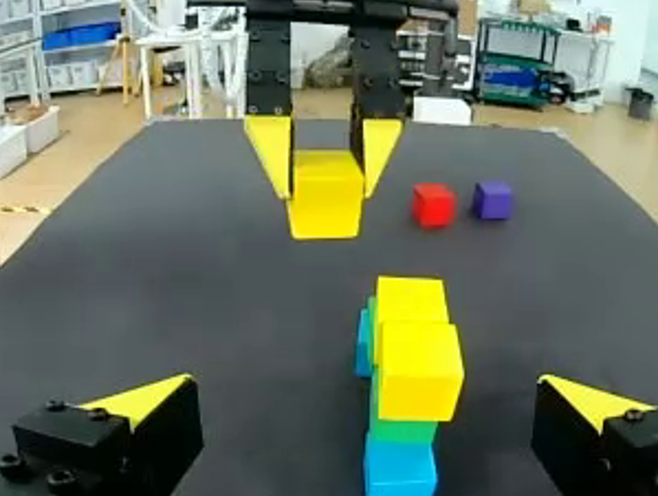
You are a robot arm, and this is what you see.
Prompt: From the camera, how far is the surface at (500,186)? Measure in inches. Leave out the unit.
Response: 17.4

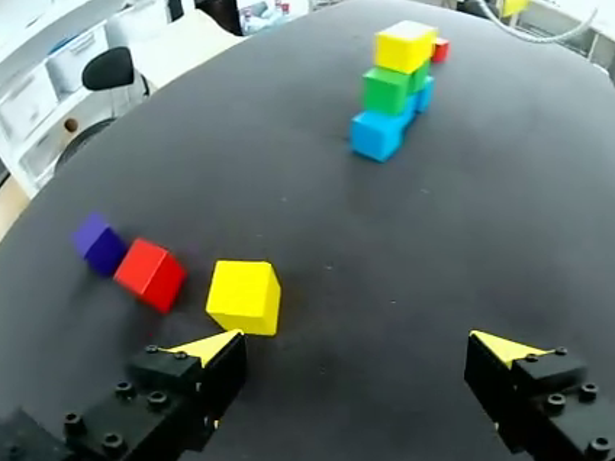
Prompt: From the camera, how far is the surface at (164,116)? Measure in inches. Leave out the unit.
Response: 12.8

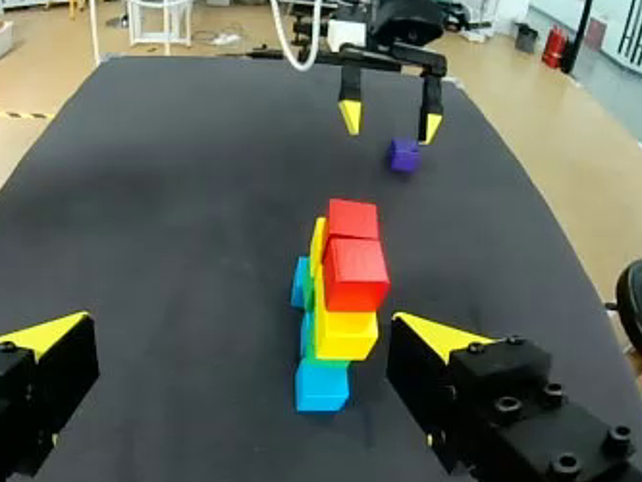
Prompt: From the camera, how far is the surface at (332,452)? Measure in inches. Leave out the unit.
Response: 10.0

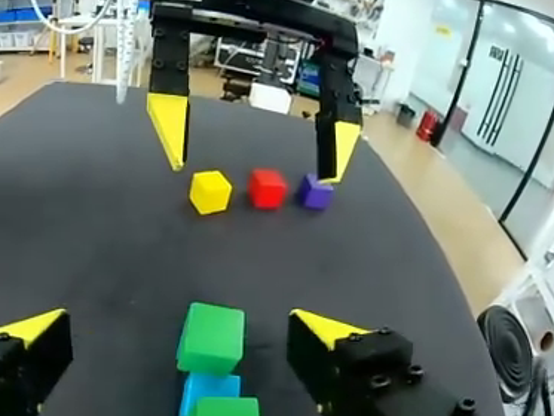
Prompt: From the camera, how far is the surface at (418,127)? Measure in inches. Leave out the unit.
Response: 172.5

